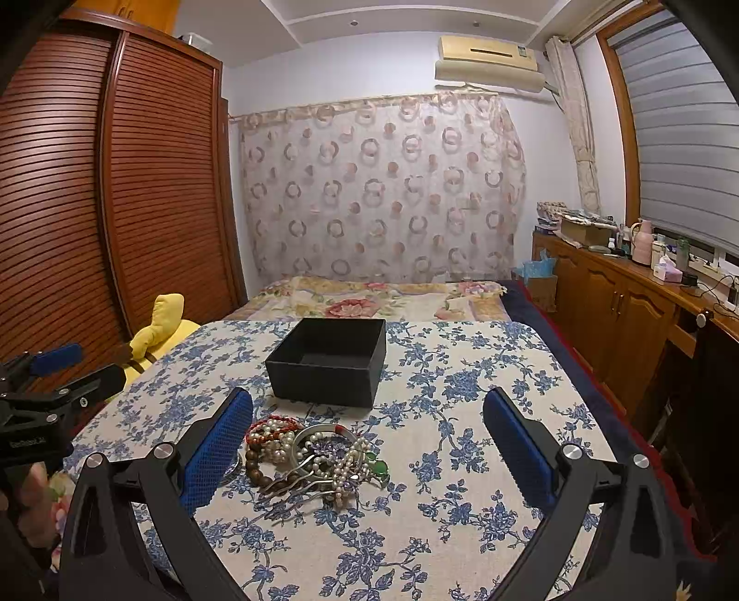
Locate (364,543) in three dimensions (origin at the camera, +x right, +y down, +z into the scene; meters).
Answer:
(-0.003, 0.179, 0.167)

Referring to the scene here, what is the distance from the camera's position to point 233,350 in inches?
18.30

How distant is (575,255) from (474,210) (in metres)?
0.877

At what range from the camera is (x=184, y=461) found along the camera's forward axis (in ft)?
0.201

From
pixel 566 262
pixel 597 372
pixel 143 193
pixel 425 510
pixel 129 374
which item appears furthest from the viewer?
pixel 566 262

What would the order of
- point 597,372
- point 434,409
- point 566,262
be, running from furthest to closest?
point 566,262
point 597,372
point 434,409

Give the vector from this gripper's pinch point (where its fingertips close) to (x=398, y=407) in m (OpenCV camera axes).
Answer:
(0.035, 0.074, 0.188)

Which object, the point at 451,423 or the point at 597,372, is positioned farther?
the point at 597,372

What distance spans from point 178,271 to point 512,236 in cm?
224.9

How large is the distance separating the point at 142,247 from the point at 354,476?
3.494ft

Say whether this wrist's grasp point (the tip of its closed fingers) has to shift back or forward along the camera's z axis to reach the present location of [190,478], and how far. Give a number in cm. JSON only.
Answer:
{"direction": "back", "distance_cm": 7.1}

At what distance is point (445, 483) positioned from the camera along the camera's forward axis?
215 millimetres

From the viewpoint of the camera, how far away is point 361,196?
208.7 cm

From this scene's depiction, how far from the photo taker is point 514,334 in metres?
0.447

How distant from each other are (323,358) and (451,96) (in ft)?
7.422

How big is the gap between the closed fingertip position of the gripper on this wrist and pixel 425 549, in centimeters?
15.2

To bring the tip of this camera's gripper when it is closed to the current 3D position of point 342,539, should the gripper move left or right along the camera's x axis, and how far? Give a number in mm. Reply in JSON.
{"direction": "left", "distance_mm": 21}

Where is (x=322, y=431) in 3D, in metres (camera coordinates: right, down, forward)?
(-0.046, 0.122, 0.272)

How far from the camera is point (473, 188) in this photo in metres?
1.936

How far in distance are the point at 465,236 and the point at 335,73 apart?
5.720 ft

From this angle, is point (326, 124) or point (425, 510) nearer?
point (425, 510)

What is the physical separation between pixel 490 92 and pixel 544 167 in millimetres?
750

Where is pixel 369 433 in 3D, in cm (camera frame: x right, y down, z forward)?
(0.2, 12.9, 28.3)

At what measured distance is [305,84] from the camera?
1.756m

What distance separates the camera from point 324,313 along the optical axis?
131.5cm

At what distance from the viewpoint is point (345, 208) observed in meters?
2.135

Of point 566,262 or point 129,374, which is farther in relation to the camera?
point 566,262
